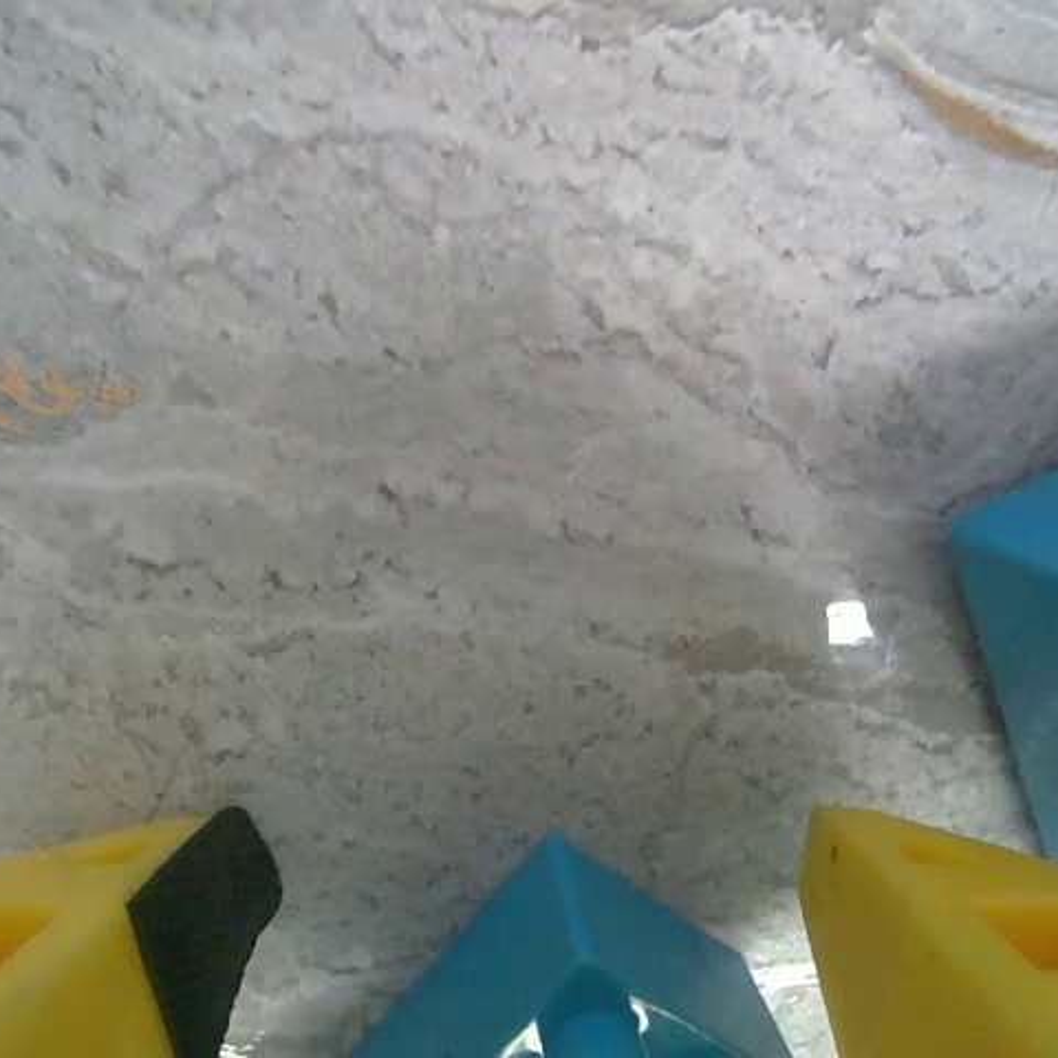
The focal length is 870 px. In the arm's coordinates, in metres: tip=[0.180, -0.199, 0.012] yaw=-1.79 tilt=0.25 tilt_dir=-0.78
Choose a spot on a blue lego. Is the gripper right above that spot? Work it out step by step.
Blue lego: pixel (569, 968)
Where the gripper would land: (516, 855)
Gap right in the picture ≈ 0.002 m
Gap up in the picture ≈ 0.002 m
Picture right, in the arm's axes = (cos(yaw), sin(yaw)) = (cos(-1.79), sin(-1.79)) = (-0.217, -0.976)
Picture up, in the arm's axes = (-sin(yaw), cos(yaw)) = (0.976, -0.217)
Move = gap right × picture right + gap up × picture up = 0.002 × (-0.217, -0.976) + 0.002 × (0.976, -0.217) = (0.002, -0.002) m
Goal = tip + move = (0.180, -0.199) + (0.002, -0.002) = (0.182, -0.201) m
Length of the move = √(0.002² + (-0.002)²) = 0.003 m
Lined up (within 0.02 m)? 0.003 < 0.02, so yes
